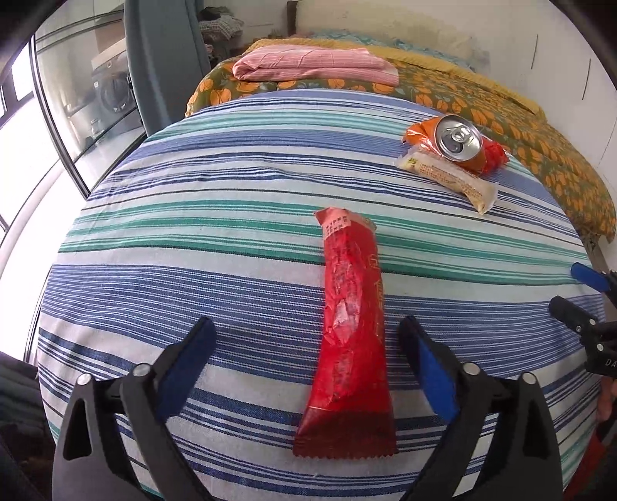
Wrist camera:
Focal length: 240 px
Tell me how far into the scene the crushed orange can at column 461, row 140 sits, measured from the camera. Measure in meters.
Estimated at 0.167 meters.
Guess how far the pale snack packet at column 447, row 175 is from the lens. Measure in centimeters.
Around 17.1 centimeters.
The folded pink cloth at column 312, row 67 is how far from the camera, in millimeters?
Around 364 millimeters.
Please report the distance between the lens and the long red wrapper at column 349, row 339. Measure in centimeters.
It's about 8.3 centimeters away.
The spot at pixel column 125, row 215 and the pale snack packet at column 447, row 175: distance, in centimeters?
Approximately 29.2 centimeters.
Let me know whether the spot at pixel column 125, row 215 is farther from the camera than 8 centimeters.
Yep.
